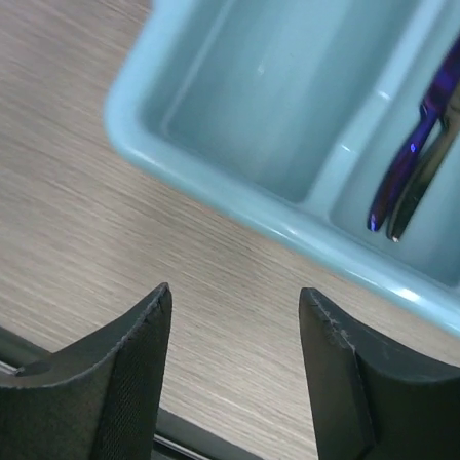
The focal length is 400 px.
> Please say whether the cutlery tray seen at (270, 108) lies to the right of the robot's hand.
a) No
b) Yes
b
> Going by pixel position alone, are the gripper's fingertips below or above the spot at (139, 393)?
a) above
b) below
a
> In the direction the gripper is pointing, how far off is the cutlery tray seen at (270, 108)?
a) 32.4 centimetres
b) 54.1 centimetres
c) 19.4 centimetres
c
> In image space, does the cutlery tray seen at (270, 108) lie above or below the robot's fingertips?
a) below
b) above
b
